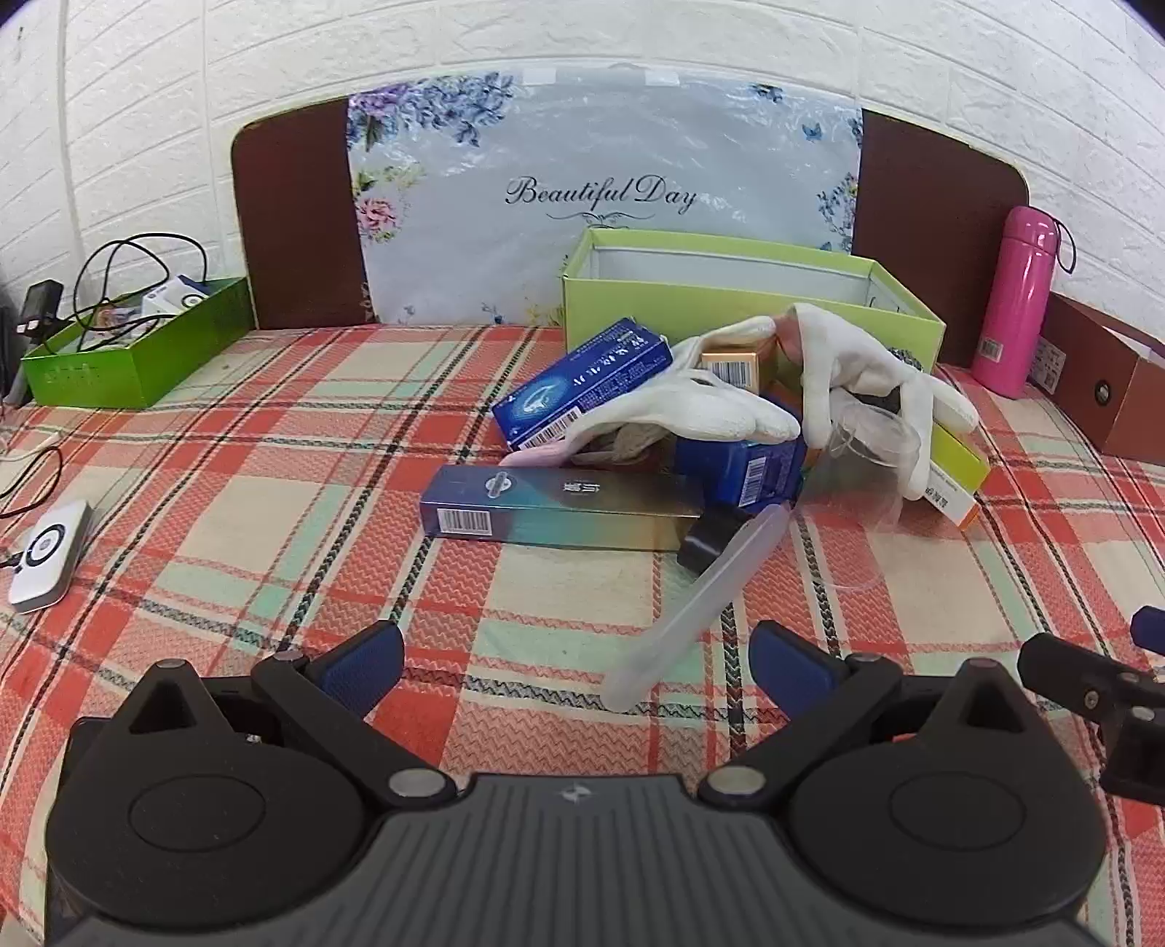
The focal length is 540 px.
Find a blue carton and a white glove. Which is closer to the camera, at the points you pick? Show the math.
Blue carton: at (625, 353), depth: about 31.2 cm
White glove: at (835, 353), depth: about 24.7 cm
Compare the depths: 24.7 < 31.2
Closer: white glove
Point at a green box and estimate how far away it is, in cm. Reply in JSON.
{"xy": [750, 271], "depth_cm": 45.5}
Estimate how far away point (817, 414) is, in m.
0.256
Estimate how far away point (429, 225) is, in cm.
46.7
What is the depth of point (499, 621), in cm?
24.1
